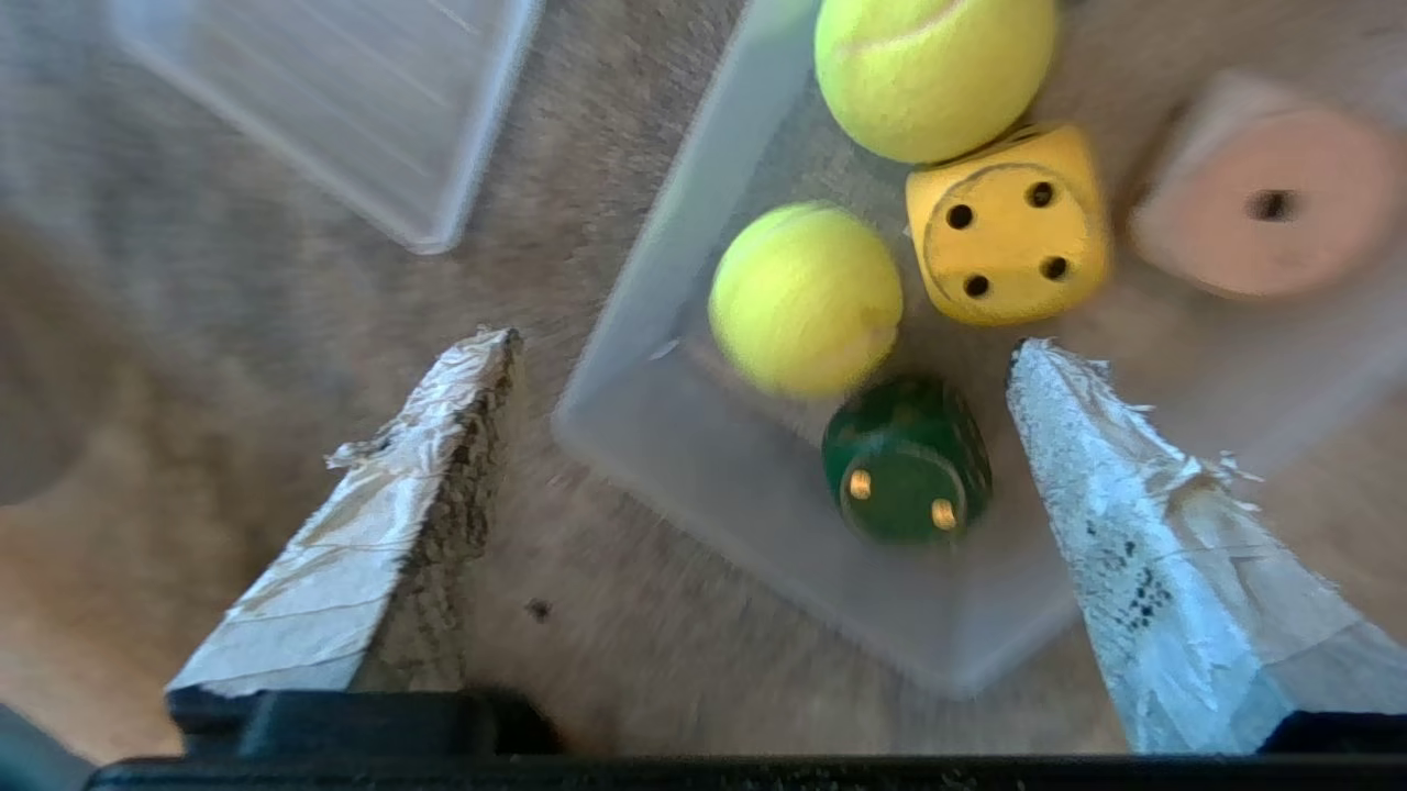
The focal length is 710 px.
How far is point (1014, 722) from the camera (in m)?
0.35
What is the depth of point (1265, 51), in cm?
21.2
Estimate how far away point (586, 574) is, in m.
0.41
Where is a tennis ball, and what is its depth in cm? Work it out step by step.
Position in the image: (930, 64)
Edges: (818, 81), (1041, 81)
Size in pixels = 1041 - 818 = 223 px
Real size: about 6.3 cm
Depth = focal length * real size / size in pixels = 710 * 6.3 / 223 = 20.1 cm
